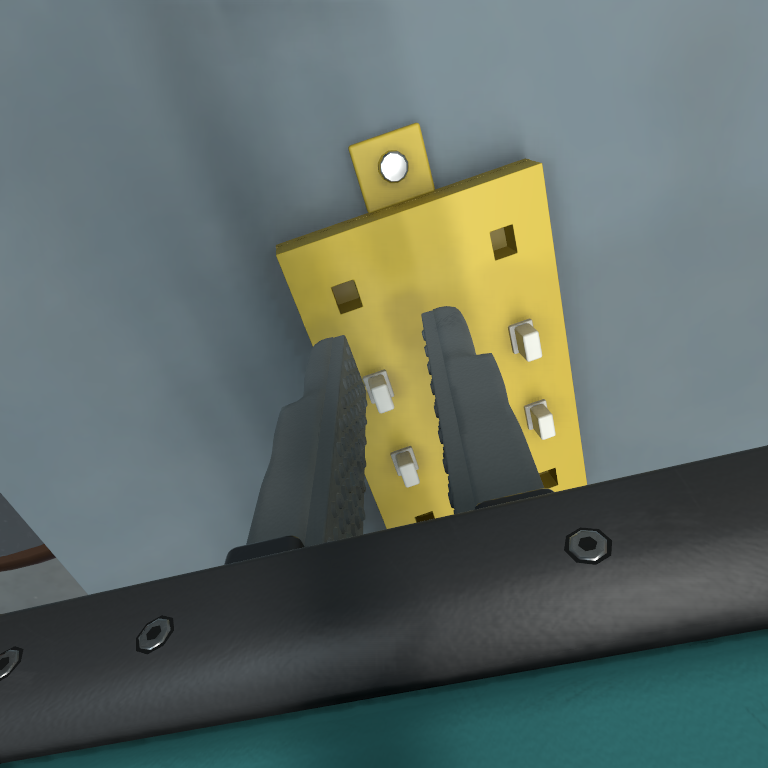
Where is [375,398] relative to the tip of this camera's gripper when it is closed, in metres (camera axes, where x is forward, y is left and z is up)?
(0.038, 0.005, -0.014)

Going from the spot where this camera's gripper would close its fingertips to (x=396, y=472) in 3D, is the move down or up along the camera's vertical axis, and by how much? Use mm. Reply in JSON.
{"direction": "down", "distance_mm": 44}

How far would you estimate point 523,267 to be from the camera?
0.189 m

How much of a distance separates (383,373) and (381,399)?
1.1cm

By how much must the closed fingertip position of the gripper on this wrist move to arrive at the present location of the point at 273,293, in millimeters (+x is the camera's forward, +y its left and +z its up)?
(40, 41, 23)

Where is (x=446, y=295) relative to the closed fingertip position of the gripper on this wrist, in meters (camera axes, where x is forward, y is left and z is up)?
(0.037, -0.019, 0.022)

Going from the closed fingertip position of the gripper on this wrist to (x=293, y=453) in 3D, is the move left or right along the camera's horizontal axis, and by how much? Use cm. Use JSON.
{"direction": "left", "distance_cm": 2.0}

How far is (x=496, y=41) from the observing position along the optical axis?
0.168 m

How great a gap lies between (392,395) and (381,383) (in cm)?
1.3

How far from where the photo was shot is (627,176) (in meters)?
0.195

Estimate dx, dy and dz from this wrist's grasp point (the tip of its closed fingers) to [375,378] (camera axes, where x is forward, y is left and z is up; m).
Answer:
(0.042, 0.005, -0.007)

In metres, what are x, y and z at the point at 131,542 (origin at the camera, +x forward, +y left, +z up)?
(0.232, 0.107, -0.067)

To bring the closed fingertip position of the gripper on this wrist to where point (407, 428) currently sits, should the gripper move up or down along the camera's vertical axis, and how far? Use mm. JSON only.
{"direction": "down", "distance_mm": 26}

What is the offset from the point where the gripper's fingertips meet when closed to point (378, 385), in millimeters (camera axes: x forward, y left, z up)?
(37, 4, -9)

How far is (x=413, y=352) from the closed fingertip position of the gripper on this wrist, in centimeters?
4.6

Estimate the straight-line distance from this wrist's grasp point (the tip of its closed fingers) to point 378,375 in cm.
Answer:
4.4

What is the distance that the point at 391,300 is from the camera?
0.187 metres

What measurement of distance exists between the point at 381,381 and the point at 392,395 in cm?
1.2

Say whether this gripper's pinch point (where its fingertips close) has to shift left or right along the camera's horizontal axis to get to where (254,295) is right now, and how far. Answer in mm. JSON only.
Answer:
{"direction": "left", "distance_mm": 48}

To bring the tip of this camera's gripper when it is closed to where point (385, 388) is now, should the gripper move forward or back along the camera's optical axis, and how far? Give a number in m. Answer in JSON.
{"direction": "forward", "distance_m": 0.037}
